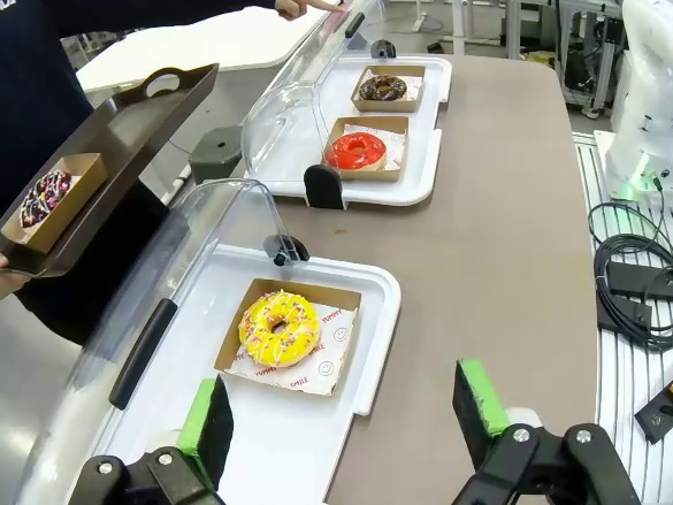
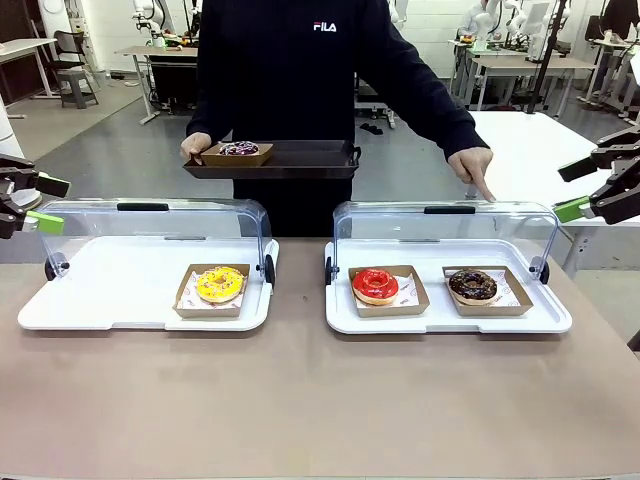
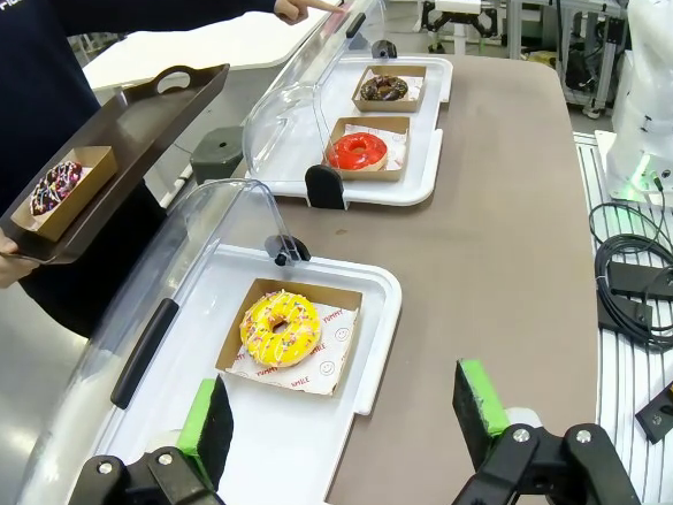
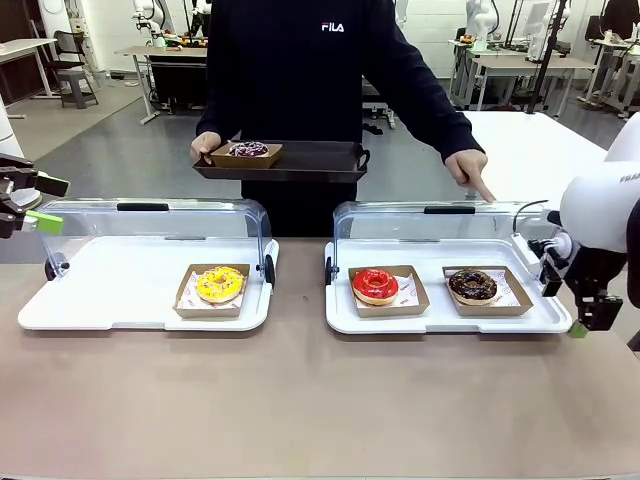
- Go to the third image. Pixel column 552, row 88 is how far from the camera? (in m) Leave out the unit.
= 0.754
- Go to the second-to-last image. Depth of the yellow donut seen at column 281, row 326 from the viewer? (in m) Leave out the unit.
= 0.477
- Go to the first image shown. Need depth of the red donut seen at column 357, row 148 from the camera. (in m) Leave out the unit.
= 0.655
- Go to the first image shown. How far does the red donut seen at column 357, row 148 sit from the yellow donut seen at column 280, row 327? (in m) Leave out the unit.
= 0.323
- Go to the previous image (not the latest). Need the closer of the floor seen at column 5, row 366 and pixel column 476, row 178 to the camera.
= pixel column 476, row 178
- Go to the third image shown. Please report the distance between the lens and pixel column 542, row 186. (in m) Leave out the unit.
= 0.585
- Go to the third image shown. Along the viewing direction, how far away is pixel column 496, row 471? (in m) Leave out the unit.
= 0.080
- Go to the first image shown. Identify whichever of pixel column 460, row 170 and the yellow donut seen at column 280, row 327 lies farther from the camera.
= pixel column 460, row 170
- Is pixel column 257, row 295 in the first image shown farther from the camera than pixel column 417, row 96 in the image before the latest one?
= No.
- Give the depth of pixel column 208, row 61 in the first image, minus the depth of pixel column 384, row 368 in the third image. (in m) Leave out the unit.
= 0.665
